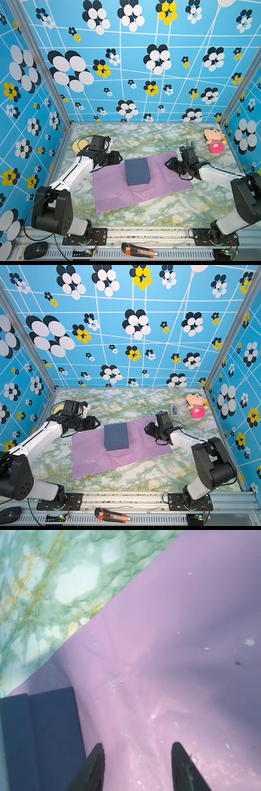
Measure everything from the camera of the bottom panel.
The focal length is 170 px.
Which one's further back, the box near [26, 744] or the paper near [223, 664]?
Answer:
The box
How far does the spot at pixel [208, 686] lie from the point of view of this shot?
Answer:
0.117 m
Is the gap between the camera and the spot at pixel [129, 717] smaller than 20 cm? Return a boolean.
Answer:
True
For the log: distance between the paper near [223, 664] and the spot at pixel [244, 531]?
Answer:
0.078 m
